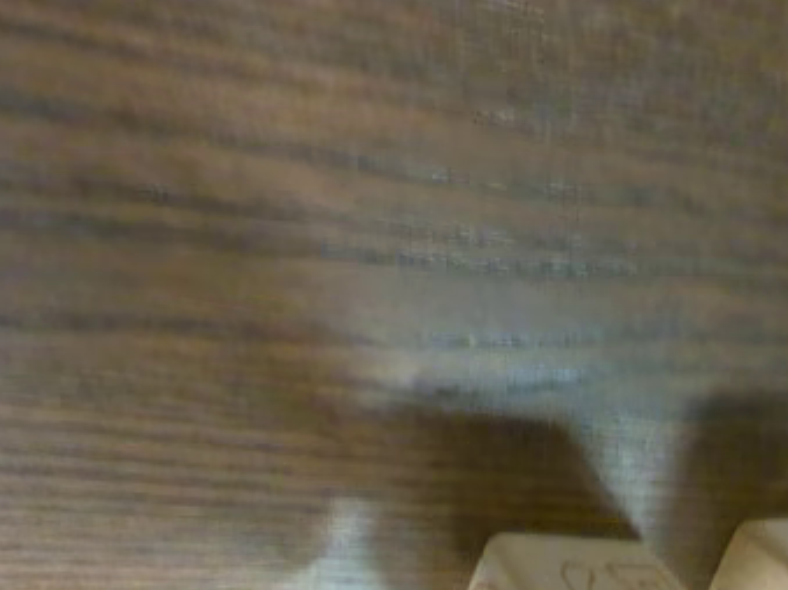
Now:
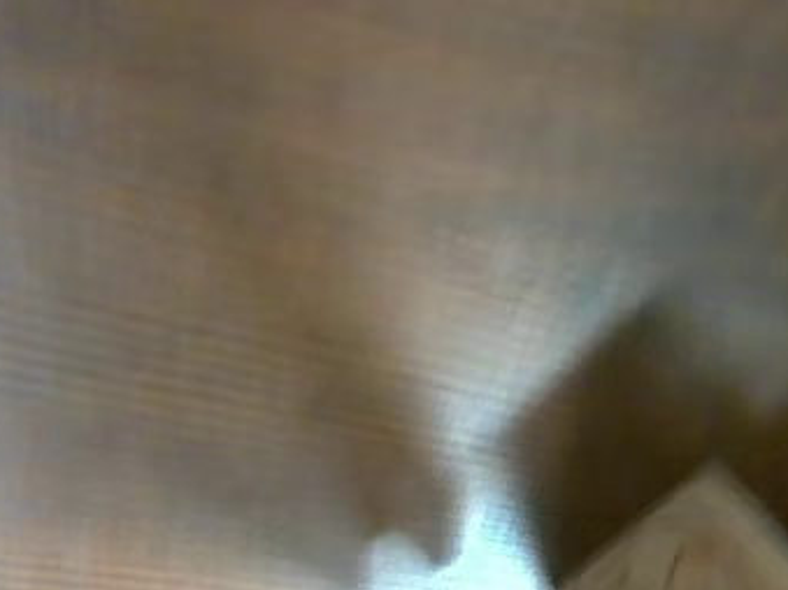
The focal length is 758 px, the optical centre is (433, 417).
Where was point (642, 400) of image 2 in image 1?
[555, 493]
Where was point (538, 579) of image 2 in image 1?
out of view
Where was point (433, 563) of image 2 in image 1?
out of view
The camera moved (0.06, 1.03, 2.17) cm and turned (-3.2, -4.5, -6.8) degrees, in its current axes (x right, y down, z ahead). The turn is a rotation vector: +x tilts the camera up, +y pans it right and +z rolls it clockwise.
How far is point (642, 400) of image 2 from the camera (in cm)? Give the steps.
In image 1: (555, 493)
Lens distortion: small
Without the rotation = (555, 493) rotated by (3.2, 4.5, 6.8) degrees = (609, 469)
Shift in y = 469 - 400 = 69 px
Pixels from centre = 469 - 417 = 52 px
Depth = (focal length × move down - pixels from centre × move ahead) / shift = (758 × 1.03 - 52 × 2.17) / 69 = (780.74 - 112.84) / 69 = 667.9 / 69 = 9.7 cm
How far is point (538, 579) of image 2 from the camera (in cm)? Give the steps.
In image 1: out of view, so can't triangulate
Depth ≈ 10.9 cm
